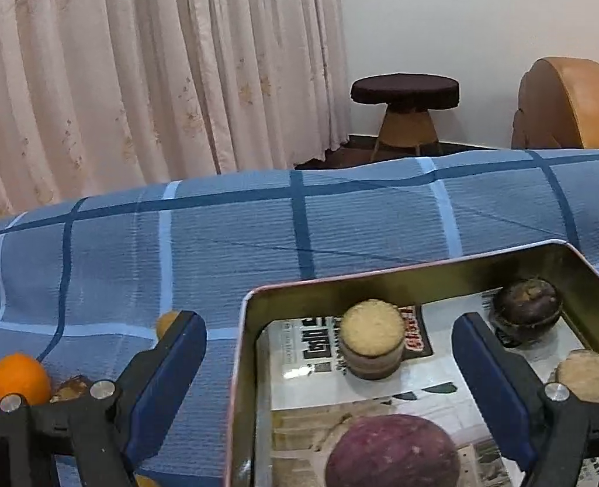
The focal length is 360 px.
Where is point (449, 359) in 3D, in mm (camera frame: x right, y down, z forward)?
(83, 67, 184)

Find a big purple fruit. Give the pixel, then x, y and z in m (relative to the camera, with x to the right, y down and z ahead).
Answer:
[392, 468], at (0.029, 0.075, 0.099)

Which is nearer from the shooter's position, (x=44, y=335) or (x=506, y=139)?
(x=44, y=335)

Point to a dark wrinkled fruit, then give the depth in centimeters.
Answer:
(526, 301), 17.3 centimeters

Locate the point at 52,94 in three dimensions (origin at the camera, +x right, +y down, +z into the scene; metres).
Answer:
(-0.737, -0.415, 0.803)

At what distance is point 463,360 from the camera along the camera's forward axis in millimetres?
102

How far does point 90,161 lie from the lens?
1.009m

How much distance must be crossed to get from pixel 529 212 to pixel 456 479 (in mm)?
209

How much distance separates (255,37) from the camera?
1.518 meters

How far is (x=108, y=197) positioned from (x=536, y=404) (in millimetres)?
331

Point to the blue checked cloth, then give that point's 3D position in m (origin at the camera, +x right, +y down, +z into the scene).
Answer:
(265, 237), at (-0.024, -0.004, 0.257)

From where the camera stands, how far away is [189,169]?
1344 millimetres

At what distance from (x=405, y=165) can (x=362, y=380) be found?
6.76 inches

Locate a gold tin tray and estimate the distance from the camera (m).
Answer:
(405,269), 0.191 m

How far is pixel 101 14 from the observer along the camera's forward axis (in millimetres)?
828

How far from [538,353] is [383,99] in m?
1.807

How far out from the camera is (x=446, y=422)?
0.152 metres

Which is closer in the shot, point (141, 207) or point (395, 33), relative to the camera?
point (141, 207)

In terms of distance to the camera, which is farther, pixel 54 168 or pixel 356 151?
pixel 356 151

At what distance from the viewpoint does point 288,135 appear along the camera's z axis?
195.6 centimetres

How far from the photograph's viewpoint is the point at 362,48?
85.93 inches
